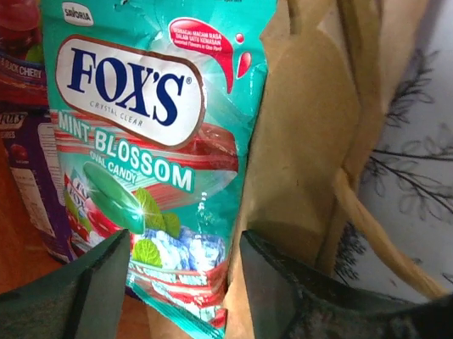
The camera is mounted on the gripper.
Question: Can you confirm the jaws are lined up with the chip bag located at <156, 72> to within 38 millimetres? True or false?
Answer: false

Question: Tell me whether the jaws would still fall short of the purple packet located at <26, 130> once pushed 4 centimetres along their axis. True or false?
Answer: true

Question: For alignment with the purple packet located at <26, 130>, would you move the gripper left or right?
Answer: left

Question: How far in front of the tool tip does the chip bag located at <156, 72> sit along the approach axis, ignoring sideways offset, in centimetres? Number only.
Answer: 3.6

